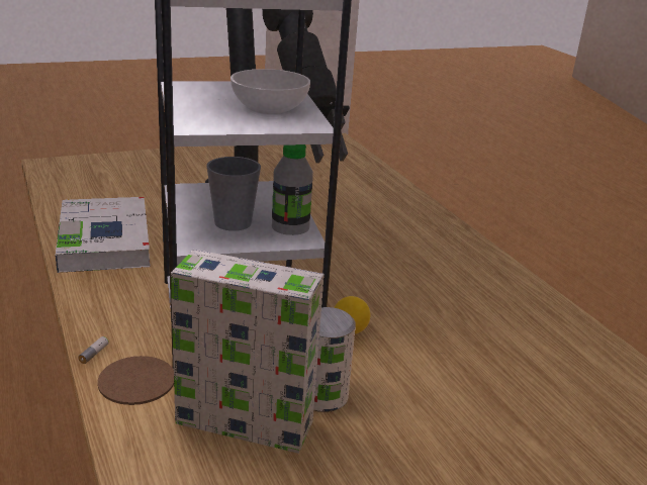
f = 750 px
Judging by eye, the book at x=102, y=234 is one hundred twenty-eight centimetres from the camera.
The actual distance between the point at x=330, y=237 and the bowl at x=268, y=97 is close to twenty centimetres.
The range from the camera to the bowl at x=268, y=97 is ninety-three centimetres.
The distance between the lens and the box at x=246, y=348 is eighty-four centimetres.
Between the point at x=106, y=207 and the point at x=330, y=237, the nearer to the camera turns out to be the point at x=330, y=237.
